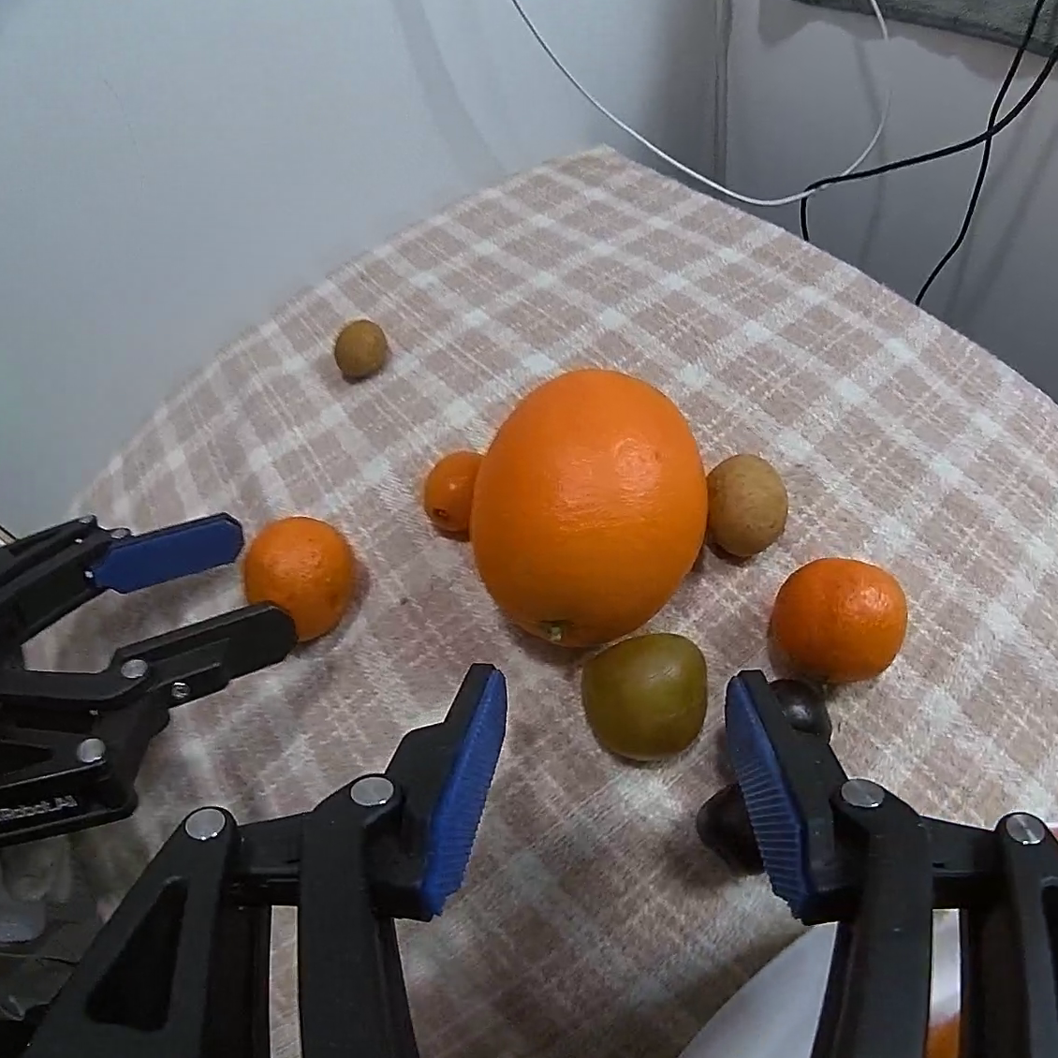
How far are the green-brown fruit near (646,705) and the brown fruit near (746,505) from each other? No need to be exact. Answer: 0.07 metres
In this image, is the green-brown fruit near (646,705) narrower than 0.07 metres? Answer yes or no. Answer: Yes
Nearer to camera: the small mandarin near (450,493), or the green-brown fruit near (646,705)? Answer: The green-brown fruit
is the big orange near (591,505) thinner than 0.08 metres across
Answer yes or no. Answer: Yes
